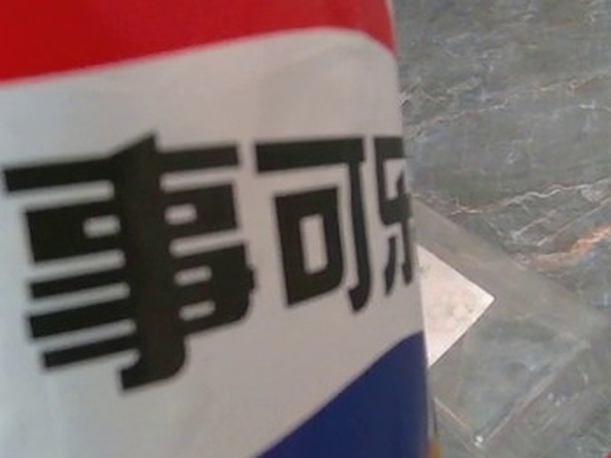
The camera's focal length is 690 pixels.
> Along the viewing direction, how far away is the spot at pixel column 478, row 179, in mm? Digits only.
371
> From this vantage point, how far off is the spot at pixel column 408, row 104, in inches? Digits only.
17.1
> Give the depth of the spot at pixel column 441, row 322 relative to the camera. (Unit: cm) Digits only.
33.0
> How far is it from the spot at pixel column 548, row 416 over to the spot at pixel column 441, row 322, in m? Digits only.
0.068
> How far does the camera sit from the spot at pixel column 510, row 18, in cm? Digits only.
43.2
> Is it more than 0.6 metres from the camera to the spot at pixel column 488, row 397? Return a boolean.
False
